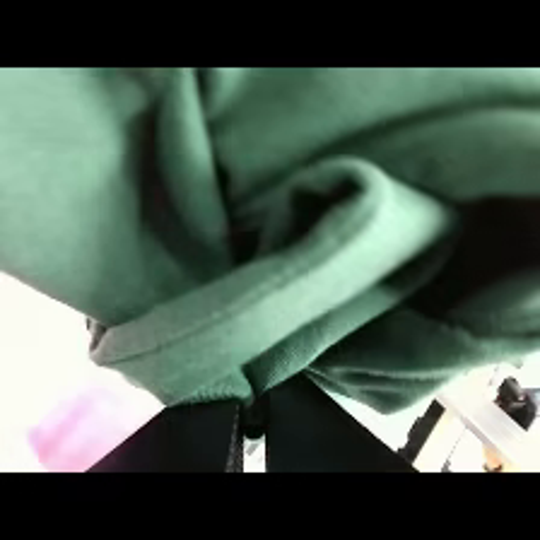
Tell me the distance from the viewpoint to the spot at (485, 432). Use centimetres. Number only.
50.9
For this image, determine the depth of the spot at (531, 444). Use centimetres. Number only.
49.6
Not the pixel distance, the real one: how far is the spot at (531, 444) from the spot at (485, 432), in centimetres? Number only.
3.7
